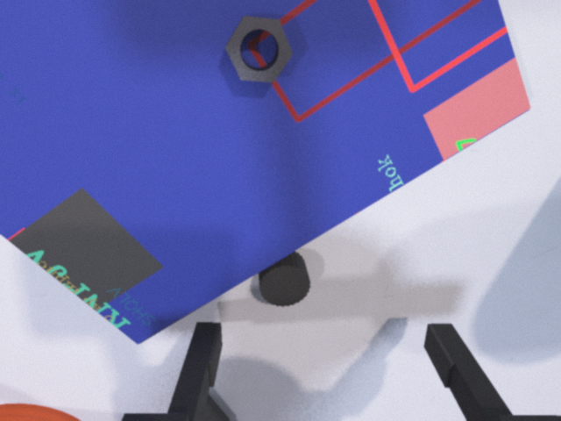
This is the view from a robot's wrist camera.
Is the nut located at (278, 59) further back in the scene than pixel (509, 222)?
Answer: no
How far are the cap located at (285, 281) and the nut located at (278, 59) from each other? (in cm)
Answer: 8.5
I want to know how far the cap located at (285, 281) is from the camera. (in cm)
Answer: 15.3
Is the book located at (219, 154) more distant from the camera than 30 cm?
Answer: no
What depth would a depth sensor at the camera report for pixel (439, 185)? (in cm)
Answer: 15.5
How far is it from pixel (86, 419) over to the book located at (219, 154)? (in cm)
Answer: 16.6
